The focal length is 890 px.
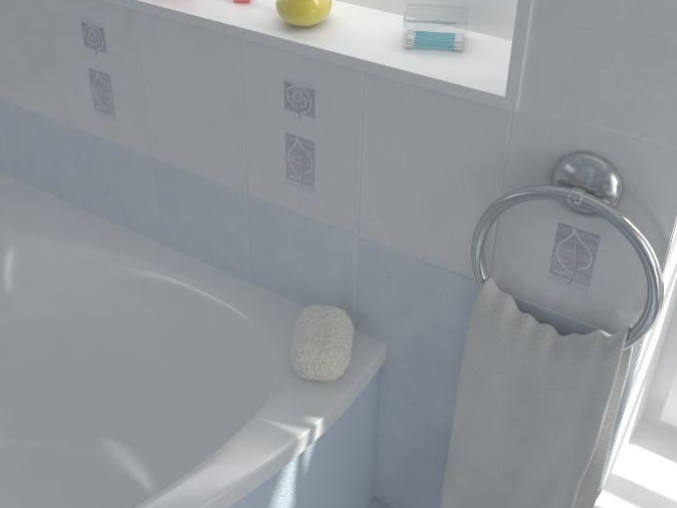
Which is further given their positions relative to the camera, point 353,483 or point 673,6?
point 353,483

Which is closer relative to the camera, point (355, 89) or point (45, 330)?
point (355, 89)

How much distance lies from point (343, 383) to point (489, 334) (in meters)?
0.30

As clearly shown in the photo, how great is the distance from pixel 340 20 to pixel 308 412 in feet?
2.23

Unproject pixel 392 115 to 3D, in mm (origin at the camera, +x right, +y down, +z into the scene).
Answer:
(85, -221, 1433)

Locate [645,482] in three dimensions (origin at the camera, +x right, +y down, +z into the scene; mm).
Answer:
(530, 396, 1598)

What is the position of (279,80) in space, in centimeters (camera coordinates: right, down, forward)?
(-10, -30, 153)

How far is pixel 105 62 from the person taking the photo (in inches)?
69.4

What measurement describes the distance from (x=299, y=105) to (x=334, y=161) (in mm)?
113

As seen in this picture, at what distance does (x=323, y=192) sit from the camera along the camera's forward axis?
5.25ft

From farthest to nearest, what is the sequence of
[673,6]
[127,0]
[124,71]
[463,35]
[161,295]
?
[161,295] → [124,71] → [127,0] → [463,35] → [673,6]

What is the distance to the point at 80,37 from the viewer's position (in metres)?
1.77

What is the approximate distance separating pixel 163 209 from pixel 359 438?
0.63 meters

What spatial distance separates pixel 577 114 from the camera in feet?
4.12

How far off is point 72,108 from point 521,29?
1.06 m

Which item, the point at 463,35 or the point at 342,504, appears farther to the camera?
the point at 342,504

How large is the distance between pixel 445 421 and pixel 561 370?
14.5 inches

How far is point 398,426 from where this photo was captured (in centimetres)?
180

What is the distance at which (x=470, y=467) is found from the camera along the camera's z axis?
5.40ft

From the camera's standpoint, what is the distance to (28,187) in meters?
2.14

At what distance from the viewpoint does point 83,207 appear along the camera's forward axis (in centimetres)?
206

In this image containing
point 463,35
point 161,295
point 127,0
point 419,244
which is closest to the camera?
point 463,35

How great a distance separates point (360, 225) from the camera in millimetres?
1591
